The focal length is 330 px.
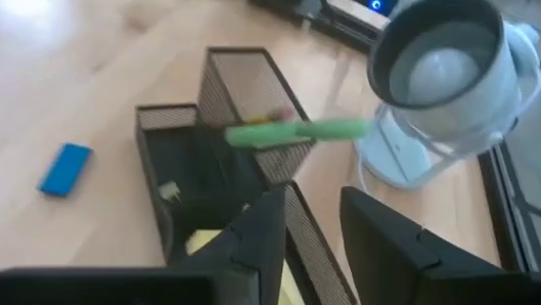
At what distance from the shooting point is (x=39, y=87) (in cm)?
30.8

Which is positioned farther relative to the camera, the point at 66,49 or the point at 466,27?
the point at 66,49

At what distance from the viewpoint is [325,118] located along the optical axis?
1.373 feet

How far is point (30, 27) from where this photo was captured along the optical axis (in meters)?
0.35

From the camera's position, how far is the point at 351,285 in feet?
0.86

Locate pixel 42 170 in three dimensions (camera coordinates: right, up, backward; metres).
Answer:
(-0.178, -0.014, -0.262)

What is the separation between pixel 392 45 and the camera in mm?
327

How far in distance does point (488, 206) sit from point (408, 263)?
0.44 meters

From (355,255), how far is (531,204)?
240.6 cm

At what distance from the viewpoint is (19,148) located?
267 mm

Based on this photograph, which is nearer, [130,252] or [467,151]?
[130,252]

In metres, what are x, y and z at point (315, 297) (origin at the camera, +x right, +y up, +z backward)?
(0.036, -0.116, -0.267)

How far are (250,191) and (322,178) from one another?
4.34 inches

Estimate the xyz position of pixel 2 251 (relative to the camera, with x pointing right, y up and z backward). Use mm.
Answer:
(-176, -65, -221)

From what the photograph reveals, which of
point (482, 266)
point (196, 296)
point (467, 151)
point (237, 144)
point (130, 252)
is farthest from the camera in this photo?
point (467, 151)

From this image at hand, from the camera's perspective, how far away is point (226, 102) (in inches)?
9.61

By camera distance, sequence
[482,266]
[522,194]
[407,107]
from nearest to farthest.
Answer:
[482,266]
[407,107]
[522,194]

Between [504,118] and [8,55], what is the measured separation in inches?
18.20

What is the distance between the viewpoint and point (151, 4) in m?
0.44

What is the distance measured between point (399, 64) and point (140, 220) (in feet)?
0.92

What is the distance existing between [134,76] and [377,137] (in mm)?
289

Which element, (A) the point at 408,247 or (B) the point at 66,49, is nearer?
(A) the point at 408,247

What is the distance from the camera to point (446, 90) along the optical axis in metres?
0.27
